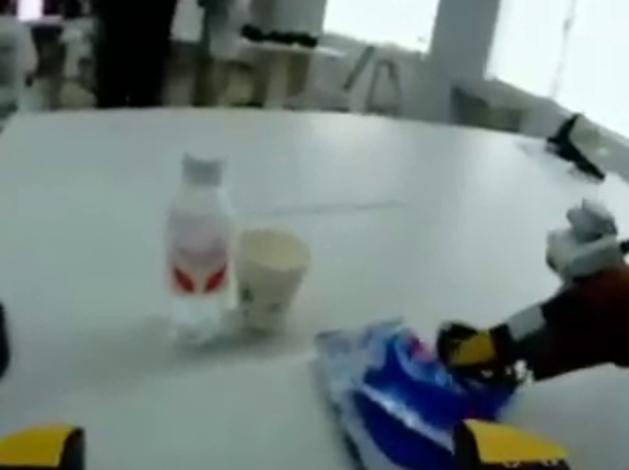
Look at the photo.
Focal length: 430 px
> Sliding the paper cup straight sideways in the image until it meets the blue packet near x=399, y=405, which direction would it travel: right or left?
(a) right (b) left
(a) right
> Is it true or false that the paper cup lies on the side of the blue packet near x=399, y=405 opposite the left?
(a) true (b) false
(b) false
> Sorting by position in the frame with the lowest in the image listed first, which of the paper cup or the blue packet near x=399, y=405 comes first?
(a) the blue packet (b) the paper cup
(a) the blue packet
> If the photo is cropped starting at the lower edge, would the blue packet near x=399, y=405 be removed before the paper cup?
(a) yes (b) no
(a) yes
